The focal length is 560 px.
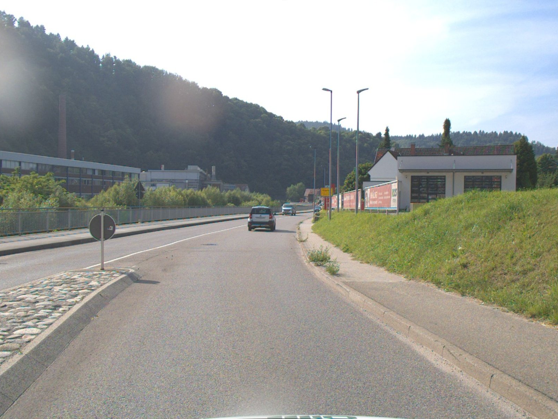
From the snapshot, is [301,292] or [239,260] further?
[239,260]

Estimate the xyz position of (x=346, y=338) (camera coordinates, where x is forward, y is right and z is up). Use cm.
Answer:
(668, 81, -146)

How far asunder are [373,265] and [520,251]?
4829 millimetres

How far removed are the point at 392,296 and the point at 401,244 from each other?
5684mm

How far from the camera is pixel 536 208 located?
10981 millimetres

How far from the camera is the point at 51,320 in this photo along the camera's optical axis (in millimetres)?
7226

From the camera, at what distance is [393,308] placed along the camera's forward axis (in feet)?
26.3

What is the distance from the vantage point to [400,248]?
46.6 feet

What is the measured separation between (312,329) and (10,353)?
3523mm

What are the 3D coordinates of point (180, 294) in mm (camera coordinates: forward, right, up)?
(10524, -1841, -1501)

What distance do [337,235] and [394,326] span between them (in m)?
17.3

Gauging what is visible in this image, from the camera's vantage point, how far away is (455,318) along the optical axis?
7.28 metres

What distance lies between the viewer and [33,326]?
6.81 metres

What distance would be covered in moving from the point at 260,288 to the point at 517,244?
15.8 feet

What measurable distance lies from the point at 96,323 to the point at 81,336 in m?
0.92

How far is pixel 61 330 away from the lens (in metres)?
6.70

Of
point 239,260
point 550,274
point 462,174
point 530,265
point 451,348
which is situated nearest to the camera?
point 451,348

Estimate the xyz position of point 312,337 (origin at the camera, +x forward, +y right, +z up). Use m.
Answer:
(6.92, 0.41, -1.49)

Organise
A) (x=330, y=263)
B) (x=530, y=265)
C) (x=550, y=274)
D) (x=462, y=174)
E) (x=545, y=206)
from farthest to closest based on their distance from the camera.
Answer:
(x=462, y=174) > (x=330, y=263) > (x=545, y=206) > (x=530, y=265) > (x=550, y=274)

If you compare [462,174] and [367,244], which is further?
[462,174]

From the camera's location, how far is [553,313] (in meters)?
6.87

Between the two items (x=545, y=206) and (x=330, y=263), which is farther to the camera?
(x=330, y=263)

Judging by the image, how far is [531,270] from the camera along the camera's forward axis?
857cm
